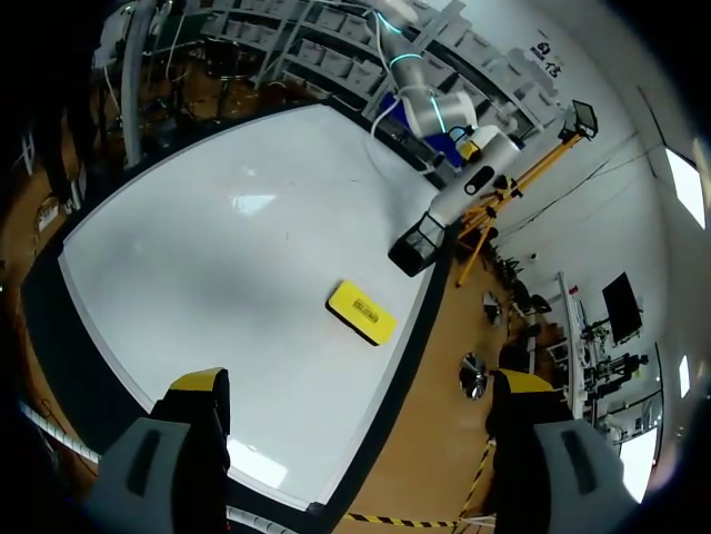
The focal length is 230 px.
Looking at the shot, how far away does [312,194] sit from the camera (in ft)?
1.46

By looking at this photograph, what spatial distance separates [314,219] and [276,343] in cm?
23.2

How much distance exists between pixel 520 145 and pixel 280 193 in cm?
197.0

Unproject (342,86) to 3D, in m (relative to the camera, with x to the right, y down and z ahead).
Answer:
(-0.171, -1.701, 1.643)

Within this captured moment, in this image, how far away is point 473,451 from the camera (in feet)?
3.96

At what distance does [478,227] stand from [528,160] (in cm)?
90.4

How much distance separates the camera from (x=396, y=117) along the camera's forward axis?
5.501 ft

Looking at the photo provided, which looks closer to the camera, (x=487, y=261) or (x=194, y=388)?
(x=194, y=388)

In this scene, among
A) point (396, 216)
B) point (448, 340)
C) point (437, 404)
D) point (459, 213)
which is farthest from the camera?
point (448, 340)

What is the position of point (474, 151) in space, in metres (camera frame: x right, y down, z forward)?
(0.163, -0.174, 0.277)

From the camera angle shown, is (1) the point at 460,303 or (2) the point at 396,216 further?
(1) the point at 460,303

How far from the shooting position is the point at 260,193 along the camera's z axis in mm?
383

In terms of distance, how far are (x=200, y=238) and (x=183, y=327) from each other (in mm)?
137

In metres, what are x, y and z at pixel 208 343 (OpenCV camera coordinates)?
(-0.194, 0.090, 0.242)

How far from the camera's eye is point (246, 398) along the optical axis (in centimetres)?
23.5

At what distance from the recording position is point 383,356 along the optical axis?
36.1cm

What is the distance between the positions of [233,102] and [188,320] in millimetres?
2056

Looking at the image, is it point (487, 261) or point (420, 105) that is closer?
point (420, 105)

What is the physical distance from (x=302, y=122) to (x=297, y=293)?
50.6cm

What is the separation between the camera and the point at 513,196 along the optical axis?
1.45 m

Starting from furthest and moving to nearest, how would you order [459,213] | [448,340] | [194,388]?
[448,340] → [459,213] → [194,388]

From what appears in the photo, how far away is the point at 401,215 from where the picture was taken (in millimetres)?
557

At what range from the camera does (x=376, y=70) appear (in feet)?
4.75
